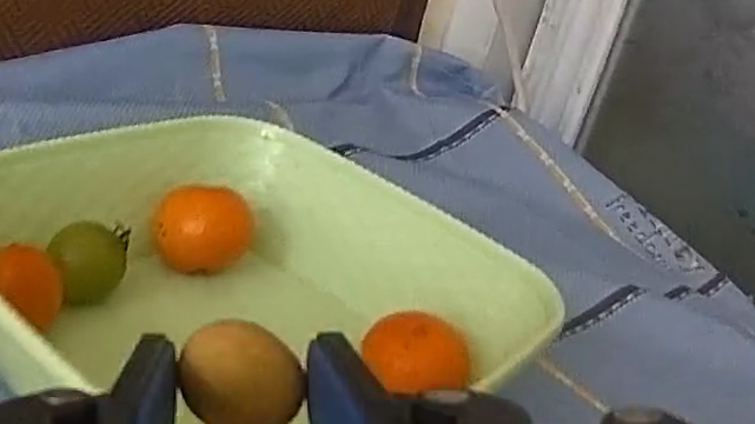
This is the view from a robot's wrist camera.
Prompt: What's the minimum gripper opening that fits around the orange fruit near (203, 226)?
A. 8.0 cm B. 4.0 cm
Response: B

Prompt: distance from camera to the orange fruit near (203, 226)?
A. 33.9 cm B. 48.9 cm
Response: A

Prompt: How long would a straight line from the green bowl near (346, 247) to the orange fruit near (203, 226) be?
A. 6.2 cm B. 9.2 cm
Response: A

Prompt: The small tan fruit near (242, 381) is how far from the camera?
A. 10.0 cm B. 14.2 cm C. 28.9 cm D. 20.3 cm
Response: B

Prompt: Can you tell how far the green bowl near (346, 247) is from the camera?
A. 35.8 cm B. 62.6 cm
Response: A

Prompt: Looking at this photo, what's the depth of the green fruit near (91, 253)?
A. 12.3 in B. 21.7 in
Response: A

